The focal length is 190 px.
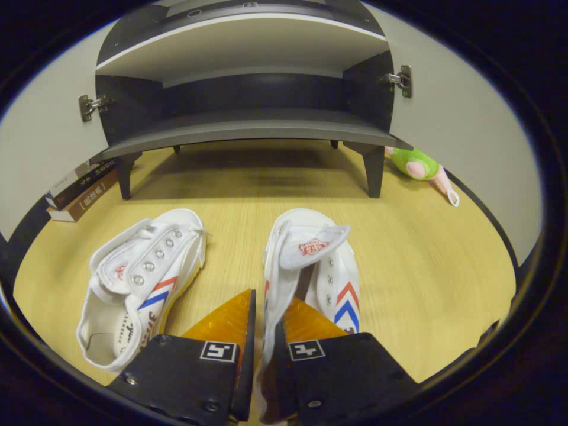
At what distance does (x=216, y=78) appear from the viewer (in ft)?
1.116

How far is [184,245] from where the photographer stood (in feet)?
0.517

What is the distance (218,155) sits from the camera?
41.8 cm

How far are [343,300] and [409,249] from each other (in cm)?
16.9

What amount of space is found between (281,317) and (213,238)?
156mm

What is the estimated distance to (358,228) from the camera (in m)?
0.254

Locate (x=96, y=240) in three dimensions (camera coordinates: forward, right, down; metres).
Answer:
(0.189, -0.301, 0.049)

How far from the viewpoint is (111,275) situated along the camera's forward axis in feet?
0.302

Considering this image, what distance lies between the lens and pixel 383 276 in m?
0.193

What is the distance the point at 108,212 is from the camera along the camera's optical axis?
0.243 meters

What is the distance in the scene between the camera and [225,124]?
225 mm

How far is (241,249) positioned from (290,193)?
0.459ft

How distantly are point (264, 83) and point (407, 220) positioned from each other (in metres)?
0.461

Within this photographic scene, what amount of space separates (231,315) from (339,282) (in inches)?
3.38

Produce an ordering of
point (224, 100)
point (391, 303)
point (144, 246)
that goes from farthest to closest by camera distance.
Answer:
point (224, 100), point (391, 303), point (144, 246)

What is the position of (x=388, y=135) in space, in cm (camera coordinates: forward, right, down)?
(22.3, 15.5, -12.5)

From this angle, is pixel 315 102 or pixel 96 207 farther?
pixel 315 102

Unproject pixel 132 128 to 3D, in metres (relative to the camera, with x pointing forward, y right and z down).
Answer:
(0.261, -0.303, -0.207)

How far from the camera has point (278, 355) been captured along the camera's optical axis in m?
0.064

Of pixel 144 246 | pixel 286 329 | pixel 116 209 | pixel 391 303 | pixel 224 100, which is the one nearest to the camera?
pixel 286 329

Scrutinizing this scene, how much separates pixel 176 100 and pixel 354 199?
1.687 feet

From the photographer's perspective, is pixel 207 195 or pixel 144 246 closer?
pixel 144 246

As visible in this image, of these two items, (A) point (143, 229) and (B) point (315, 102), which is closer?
(A) point (143, 229)
